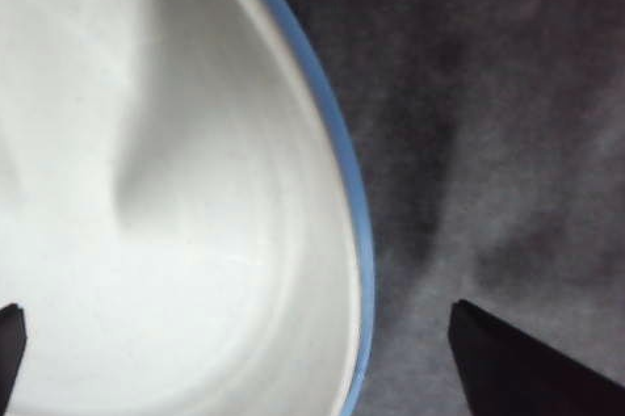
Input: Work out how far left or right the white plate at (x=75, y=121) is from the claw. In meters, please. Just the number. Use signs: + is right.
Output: -0.039
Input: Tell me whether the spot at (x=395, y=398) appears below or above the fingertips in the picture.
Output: below
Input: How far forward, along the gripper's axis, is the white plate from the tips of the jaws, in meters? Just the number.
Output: 0.031
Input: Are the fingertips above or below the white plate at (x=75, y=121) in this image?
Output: below
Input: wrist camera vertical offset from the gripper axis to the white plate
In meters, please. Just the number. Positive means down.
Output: -0.034
